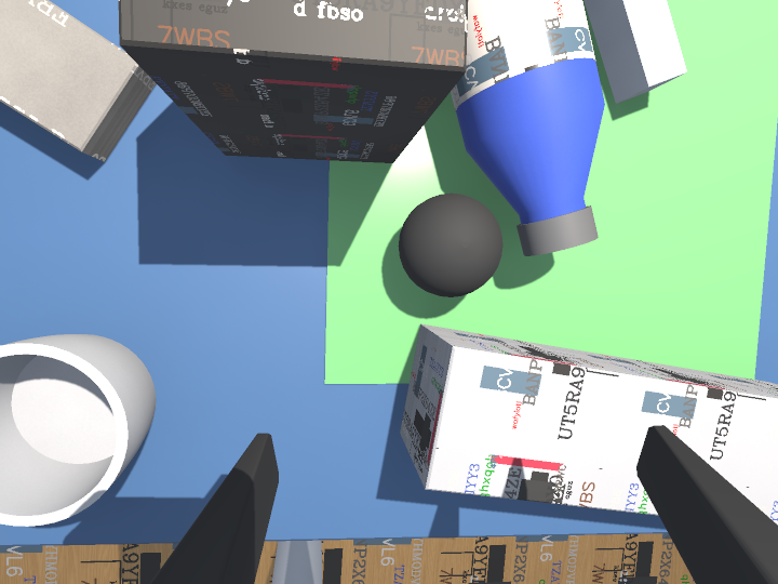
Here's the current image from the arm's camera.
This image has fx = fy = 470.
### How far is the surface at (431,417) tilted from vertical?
0°

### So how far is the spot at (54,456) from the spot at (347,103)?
0.190 metres

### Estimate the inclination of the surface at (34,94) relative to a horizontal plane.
0°

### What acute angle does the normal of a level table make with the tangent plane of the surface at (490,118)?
33°

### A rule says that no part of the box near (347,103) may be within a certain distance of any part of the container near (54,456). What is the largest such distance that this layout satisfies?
0.089 metres

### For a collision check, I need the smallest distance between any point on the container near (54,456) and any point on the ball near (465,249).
0.114 metres

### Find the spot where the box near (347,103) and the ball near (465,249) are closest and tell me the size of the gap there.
0.021 metres

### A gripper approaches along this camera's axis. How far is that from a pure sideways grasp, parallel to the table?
81°

